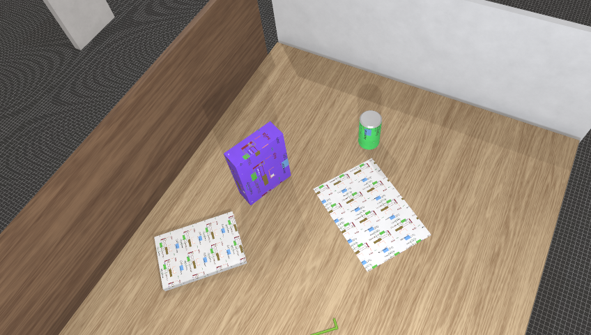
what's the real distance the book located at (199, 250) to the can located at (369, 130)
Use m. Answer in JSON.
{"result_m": 0.60}
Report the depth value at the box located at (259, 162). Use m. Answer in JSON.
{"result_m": 1.22}
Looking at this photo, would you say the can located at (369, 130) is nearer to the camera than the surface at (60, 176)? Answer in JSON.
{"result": false}
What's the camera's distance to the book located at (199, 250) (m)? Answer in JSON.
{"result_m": 1.27}
